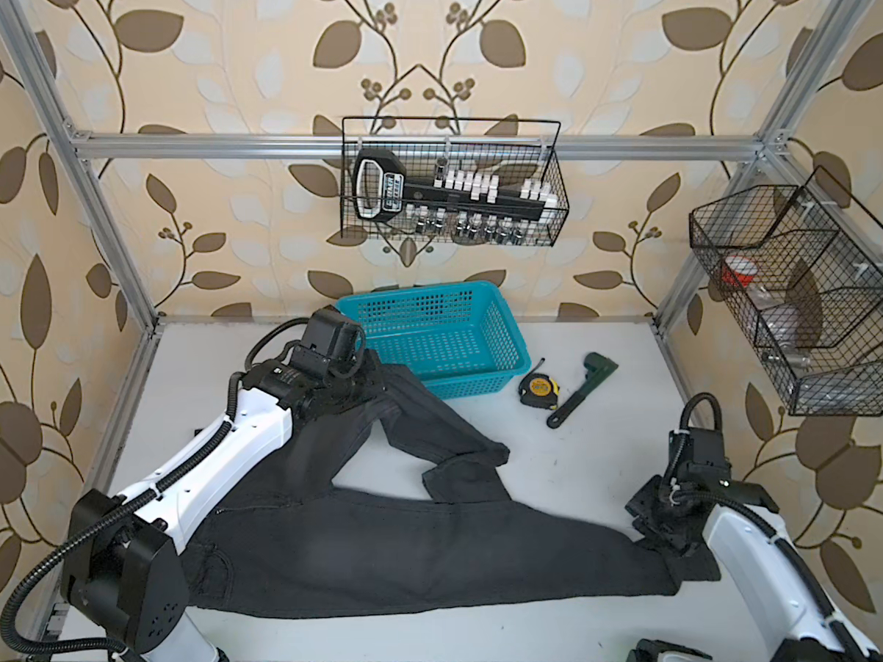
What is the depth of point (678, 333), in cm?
124.3
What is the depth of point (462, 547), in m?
0.888
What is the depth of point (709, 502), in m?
0.583
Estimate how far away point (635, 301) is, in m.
1.231
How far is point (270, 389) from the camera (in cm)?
58.8
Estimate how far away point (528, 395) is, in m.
1.069
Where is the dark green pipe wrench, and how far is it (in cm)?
(597, 365), 112.8 cm
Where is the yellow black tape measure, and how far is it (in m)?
(538, 390), 1.072 m
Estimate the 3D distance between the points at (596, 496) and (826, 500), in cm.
32.8
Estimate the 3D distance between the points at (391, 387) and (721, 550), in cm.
47.2
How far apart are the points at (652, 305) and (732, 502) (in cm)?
80.3
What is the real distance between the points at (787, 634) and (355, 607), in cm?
54.9
